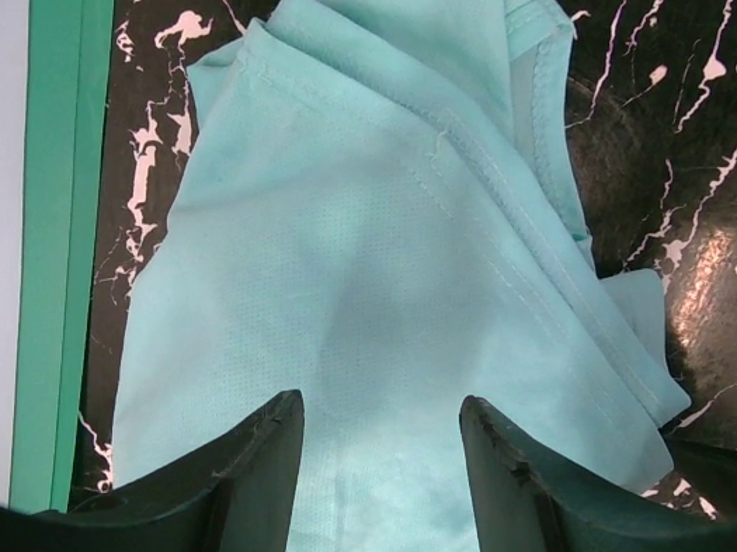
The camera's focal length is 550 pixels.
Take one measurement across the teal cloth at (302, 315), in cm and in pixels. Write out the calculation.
Real span ≈ 19.4 cm
Opposite edges: (120, 378), (582, 220)
Span in the image = √((582 − 120)² + (378 − 220)²) = 488 px
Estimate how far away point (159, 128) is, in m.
0.220
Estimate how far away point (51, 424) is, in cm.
26.6
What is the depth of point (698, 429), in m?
0.264
